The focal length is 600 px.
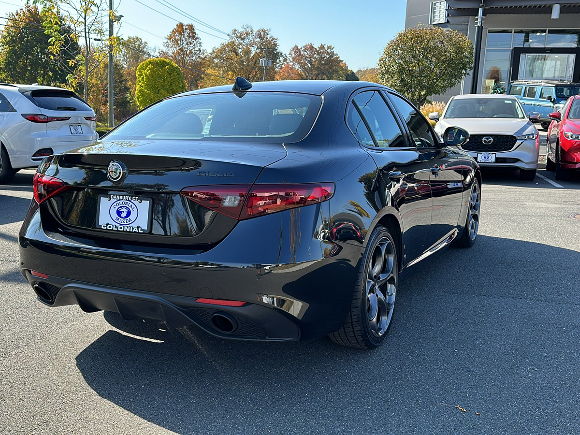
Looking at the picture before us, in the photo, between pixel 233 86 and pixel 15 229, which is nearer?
pixel 233 86

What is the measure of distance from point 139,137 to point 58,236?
76cm

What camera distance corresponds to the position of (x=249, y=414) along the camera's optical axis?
8.78 ft

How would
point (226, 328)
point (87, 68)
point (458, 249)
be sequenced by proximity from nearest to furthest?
point (226, 328), point (458, 249), point (87, 68)

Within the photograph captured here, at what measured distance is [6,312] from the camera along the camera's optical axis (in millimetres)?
3833

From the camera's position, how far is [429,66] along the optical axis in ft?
70.3

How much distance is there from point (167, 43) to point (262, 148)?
61.5 m

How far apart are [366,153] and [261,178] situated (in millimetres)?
948

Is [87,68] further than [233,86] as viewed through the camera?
Yes

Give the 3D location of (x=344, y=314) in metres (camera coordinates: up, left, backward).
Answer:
(-0.48, -0.27, -3.00)

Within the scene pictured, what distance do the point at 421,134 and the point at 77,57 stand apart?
17618mm

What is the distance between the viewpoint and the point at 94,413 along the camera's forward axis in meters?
2.64

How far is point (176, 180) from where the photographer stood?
2.68 m

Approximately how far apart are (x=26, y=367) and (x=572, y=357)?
2929 mm

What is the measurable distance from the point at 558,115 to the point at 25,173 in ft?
34.3

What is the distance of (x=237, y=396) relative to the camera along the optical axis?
285cm

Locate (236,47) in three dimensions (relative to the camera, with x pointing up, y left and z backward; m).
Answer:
(19.62, 6.18, -69.50)

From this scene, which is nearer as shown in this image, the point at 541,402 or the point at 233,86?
the point at 541,402

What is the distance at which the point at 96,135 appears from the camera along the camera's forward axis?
406 inches

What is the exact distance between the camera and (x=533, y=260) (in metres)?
5.56

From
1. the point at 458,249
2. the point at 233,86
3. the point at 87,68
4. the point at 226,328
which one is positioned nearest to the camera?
the point at 226,328

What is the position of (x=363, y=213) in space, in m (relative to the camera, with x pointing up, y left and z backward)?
(0.02, -0.37, -3.07)

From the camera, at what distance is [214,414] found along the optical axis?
2.67 metres
